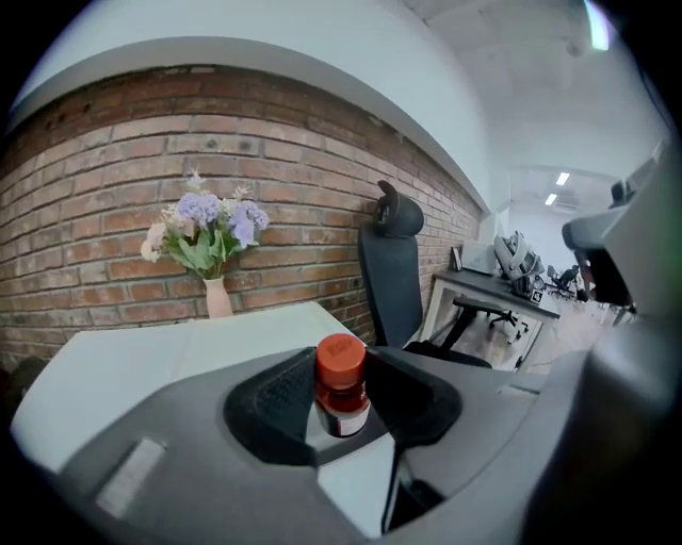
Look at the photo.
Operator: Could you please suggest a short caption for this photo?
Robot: Gripper holding a red-capped bottle
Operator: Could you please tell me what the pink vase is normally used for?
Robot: It is normally used for holding and displaying flowers.
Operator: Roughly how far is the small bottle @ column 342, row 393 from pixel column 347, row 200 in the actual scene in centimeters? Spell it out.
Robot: Fifty-four centimetres.
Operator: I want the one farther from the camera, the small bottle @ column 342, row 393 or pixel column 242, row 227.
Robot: Pixel column 242, row 227.
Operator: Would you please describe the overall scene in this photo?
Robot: A gripper holds a small bottle with an orange-red cap in an office-like room. Behind it are a pale table, a vase of purple and cream flowers, and a dark high-backed chair against a brick wall. Further back on the right are a desk with items on it and lit ceiling lights.
